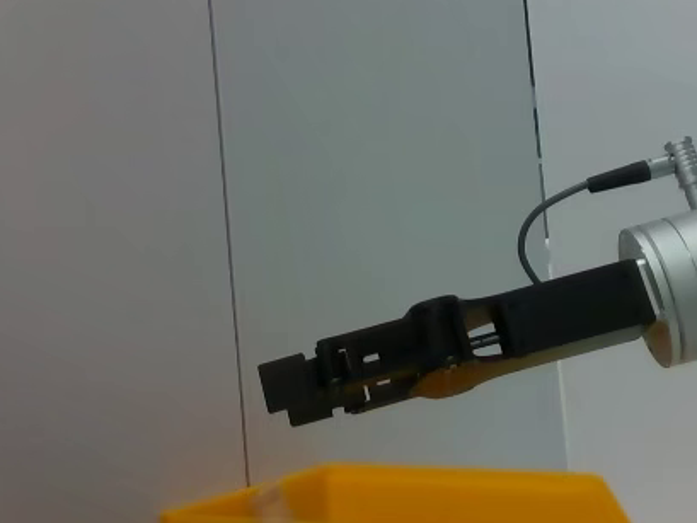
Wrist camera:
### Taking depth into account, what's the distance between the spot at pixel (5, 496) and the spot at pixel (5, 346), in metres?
around 0.066 metres

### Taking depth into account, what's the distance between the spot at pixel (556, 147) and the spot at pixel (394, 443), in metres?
around 0.337 metres

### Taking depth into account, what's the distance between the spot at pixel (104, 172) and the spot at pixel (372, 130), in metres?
around 0.245 metres

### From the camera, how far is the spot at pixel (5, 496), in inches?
around 18.4 inches

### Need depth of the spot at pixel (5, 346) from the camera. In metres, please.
around 0.475 metres

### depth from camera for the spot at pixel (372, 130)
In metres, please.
around 0.725 metres

